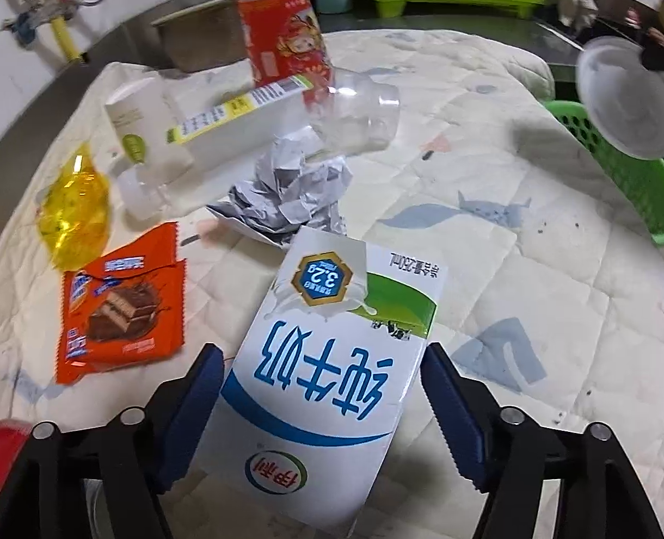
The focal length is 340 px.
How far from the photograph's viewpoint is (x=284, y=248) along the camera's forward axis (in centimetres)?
17.2

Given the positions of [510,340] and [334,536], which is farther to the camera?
[510,340]

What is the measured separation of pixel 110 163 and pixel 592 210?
452mm

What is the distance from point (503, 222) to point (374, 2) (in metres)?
0.585

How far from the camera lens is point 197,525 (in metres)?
0.118

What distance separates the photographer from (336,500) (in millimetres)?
89

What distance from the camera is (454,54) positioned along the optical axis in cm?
31.7

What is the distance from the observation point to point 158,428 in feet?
0.220

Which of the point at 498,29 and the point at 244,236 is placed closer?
the point at 244,236

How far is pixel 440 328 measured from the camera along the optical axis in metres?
0.163

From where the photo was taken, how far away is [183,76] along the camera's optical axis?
0.400m

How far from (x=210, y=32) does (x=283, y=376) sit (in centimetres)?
44.3

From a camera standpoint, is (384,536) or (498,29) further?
(498,29)

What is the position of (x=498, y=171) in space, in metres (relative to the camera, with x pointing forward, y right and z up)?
(0.215, 0.121, 0.070)

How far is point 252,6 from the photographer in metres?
0.197

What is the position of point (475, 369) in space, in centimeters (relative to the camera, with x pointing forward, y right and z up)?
(14.9, 7.0, -4.9)

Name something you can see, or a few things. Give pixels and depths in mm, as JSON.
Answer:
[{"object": "orange wafer wrapper", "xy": [120, 307], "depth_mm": 166}, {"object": "milk carton", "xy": [330, 372], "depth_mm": 105}, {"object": "quilted cloth", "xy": [510, 258], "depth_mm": 178}]

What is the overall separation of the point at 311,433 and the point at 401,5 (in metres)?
0.631
